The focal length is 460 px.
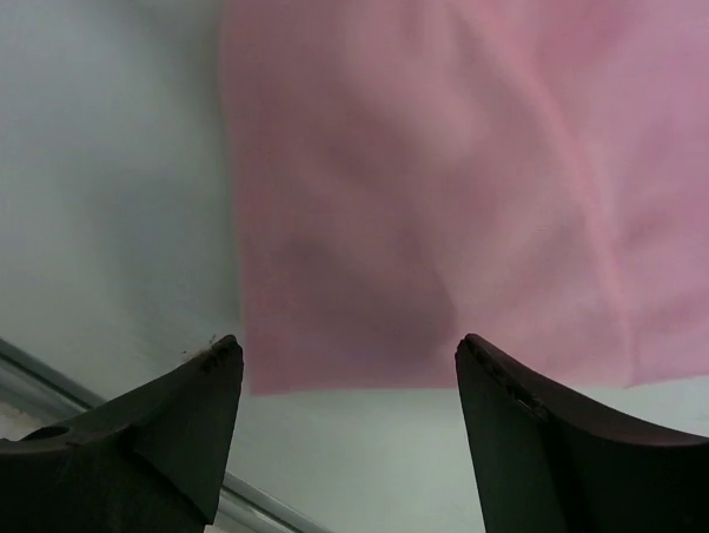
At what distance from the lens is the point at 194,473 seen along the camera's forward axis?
4.00 inches

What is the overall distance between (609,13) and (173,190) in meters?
0.133

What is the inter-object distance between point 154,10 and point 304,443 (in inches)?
6.18

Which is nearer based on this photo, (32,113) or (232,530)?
(32,113)

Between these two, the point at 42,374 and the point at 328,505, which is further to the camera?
the point at 328,505

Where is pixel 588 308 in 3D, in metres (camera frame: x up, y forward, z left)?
(-0.015, 0.162, -0.082)

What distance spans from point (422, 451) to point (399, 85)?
14.0 cm

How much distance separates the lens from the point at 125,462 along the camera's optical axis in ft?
0.235

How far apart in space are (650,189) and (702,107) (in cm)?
2.6

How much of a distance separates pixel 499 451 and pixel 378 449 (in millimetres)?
93

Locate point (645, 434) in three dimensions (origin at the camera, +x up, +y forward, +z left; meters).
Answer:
(-0.025, 0.068, -0.043)

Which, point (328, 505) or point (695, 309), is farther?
point (328, 505)

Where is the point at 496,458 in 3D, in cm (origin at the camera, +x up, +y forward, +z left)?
(-4.5, 10.7, -3.3)

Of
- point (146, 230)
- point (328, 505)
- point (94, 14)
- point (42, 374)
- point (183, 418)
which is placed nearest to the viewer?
point (183, 418)

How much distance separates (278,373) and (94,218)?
0.081m

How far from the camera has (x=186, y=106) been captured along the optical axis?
0.132m

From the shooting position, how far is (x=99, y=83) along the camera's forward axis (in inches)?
5.10

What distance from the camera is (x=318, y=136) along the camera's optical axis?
136 millimetres

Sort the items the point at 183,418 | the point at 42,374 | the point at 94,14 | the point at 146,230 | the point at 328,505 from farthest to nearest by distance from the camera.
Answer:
1. the point at 328,505
2. the point at 42,374
3. the point at 146,230
4. the point at 94,14
5. the point at 183,418

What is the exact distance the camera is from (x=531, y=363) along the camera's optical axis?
0.170m

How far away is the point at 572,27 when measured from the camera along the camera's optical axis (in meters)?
0.126

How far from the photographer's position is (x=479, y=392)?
0.121 m

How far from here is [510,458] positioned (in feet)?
0.320
